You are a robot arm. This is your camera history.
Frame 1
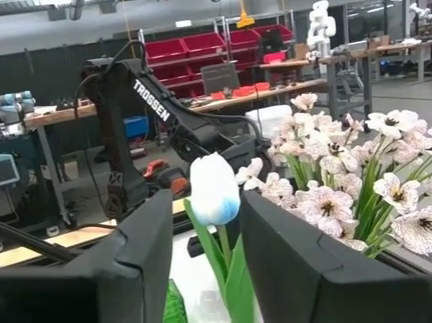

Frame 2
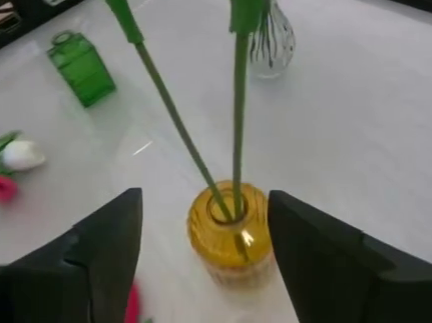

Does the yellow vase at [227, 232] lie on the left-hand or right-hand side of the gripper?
right

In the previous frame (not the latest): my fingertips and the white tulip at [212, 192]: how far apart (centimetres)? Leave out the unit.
9.6

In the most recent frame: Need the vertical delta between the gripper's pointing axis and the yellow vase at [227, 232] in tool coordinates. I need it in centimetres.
down: 6.3

